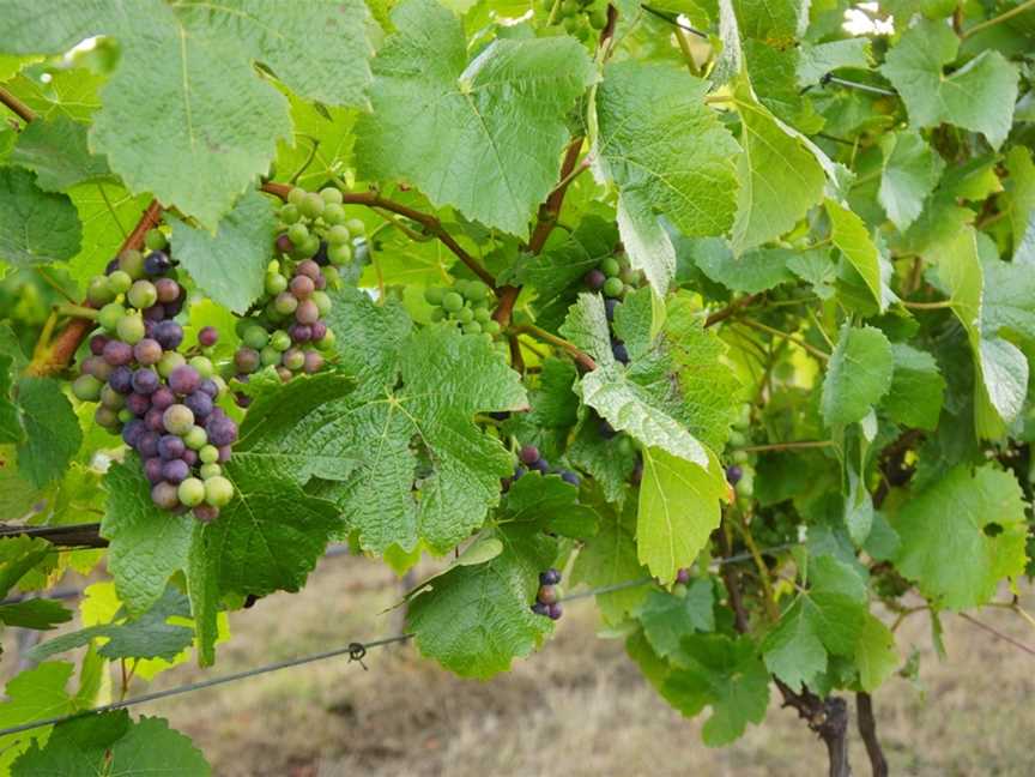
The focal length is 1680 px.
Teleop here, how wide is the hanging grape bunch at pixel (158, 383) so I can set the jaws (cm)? 6.0cm
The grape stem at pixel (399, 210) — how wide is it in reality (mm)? 6mm
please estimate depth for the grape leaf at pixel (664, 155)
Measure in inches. 33.5in
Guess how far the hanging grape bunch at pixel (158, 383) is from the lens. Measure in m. 0.735m
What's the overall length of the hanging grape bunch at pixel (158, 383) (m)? 0.121m
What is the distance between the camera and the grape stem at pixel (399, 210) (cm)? 88.7cm
